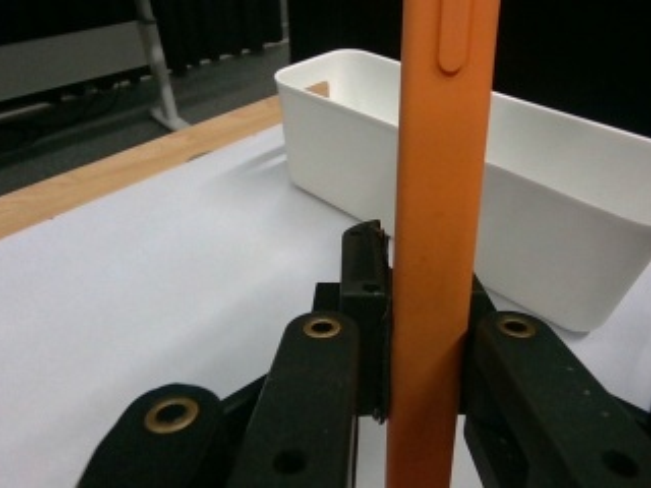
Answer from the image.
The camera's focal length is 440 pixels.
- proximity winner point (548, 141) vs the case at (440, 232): the case at (440, 232)
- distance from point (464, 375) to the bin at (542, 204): 18.0 cm
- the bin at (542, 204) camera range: 22.9 cm
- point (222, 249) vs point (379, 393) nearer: point (379, 393)
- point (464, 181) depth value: 6.9 cm
